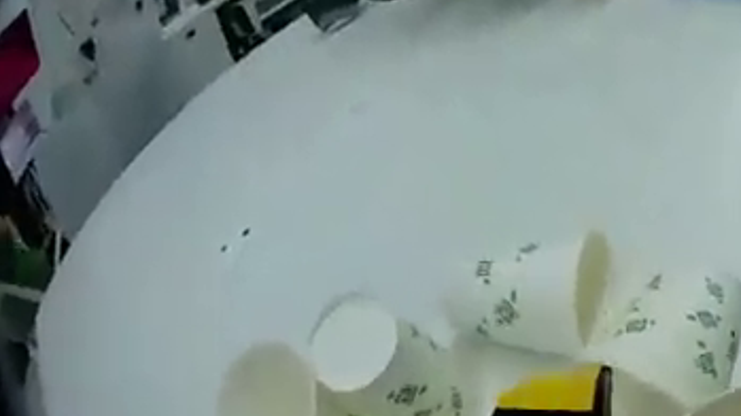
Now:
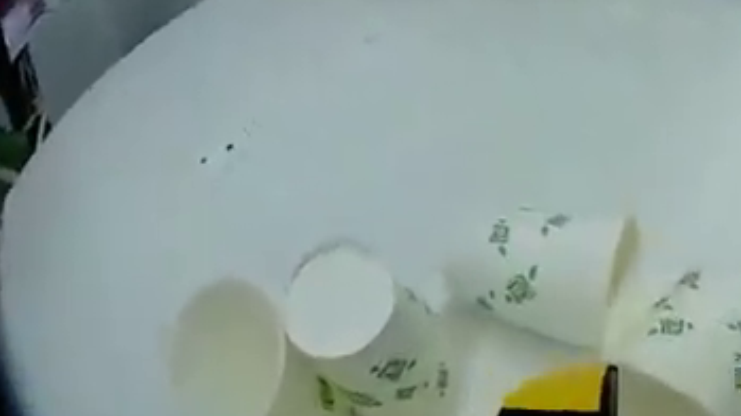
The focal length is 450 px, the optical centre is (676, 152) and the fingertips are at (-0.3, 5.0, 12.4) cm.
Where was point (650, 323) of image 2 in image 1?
[618, 325]
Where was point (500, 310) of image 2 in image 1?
[493, 334]
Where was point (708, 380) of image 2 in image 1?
[672, 368]
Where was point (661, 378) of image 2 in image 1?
[629, 372]
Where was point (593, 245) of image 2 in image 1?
[560, 264]
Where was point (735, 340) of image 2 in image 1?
[696, 330]
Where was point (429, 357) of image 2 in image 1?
[440, 382]
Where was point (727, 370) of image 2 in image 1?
[691, 358]
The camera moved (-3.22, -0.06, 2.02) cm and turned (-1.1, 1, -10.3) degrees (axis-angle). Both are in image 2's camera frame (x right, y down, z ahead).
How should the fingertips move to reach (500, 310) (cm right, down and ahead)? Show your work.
Match in image 1: (493, 334)
Lens distortion: too large to triangulate
Estimated depth ~ 18.2 cm
Right of the camera ~ -7.9 cm
Down from the camera ~ 7.1 cm
Offset = (right, down, depth) - fingertips = (-7.9, 7.1, 18.2) - (-0.3, 5.0, 12.4) = (-7.6, 2.1, 5.8) cm
Between the fingers? no
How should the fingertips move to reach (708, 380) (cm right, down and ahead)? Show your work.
Match in image 1: (672, 368)
Lens distortion: too large to triangulate
Estimated depth ~ 15.0 cm
Right of the camera ~ 1.2 cm
Down from the camera ~ 8.4 cm
Offset = (right, down, depth) - fingertips = (1.2, 8.4, 15.0) - (-0.3, 5.0, 12.4) = (1.5, 3.4, 2.6) cm
Between the fingers? no
